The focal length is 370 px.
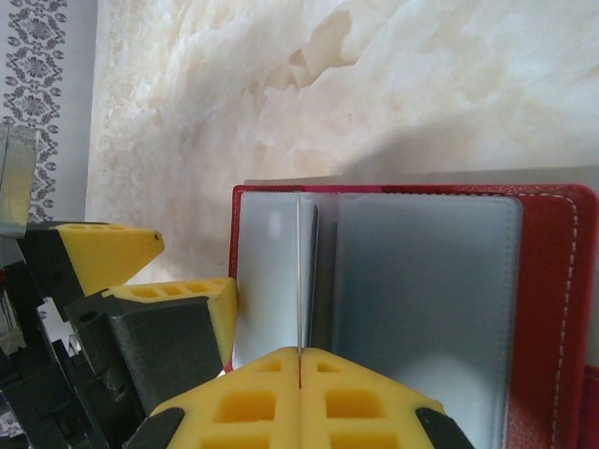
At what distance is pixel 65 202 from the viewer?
1.935ft

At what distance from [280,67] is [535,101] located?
123 mm

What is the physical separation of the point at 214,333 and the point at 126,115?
336mm

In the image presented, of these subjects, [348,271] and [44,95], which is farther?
[44,95]

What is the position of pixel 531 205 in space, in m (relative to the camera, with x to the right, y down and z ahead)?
(0.058, -0.006, 0.092)

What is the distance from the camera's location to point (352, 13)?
0.147 meters

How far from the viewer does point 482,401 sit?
9.9 cm

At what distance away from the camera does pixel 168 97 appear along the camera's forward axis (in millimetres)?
304

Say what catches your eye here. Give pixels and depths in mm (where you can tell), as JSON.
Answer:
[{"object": "card", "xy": [298, 271]}, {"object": "wallet", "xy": [552, 282], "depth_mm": 88}]

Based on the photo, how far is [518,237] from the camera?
0.308ft

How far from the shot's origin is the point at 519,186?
9.7 cm

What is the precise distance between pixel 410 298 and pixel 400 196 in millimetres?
33

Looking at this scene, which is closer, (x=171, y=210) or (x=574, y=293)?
(x=574, y=293)

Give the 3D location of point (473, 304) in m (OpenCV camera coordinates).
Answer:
(0.048, 0.021, 0.102)

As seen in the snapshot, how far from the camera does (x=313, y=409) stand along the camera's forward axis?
0.063 metres

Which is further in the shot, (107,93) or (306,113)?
(107,93)

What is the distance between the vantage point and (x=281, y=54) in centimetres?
18.4

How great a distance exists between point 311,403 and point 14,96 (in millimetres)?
687
